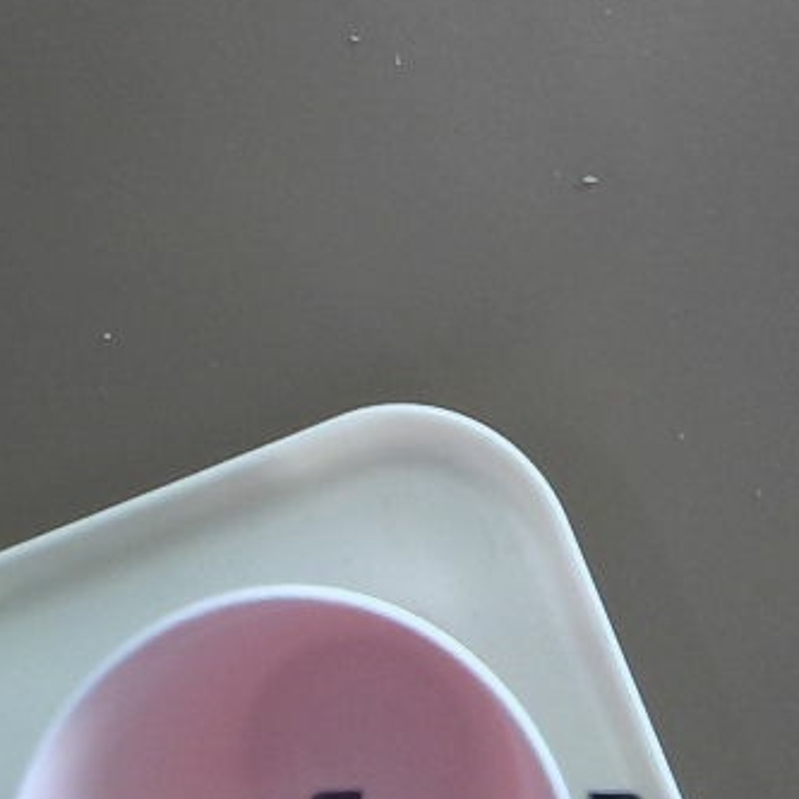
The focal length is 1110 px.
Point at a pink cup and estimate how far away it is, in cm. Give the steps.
Location: (267, 697)
Edge pixels: (68, 706), (519, 706)
Span in pixels = 519 - 68 = 451 px
Actual span ≈ 8.6 cm
Depth = focal length * actual span / span in pixels = 1110 * 8.6 / 451 = 21.2 cm
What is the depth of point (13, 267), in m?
0.251
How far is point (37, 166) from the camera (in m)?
0.256
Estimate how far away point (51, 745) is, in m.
0.186
